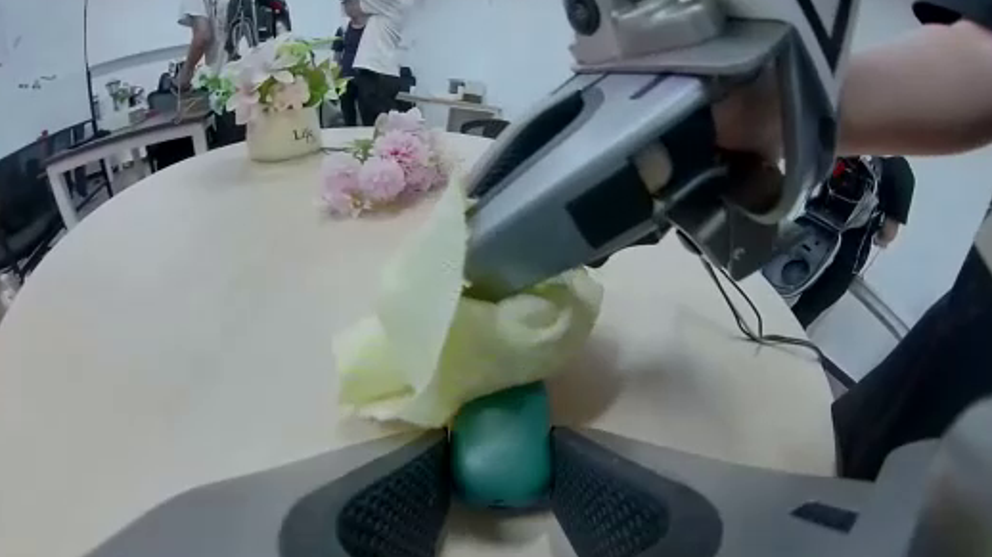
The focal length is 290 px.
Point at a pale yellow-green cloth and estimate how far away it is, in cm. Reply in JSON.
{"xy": [454, 335], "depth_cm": 9.1}
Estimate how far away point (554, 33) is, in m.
2.451
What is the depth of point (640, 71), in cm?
7.4
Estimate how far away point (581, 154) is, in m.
0.071
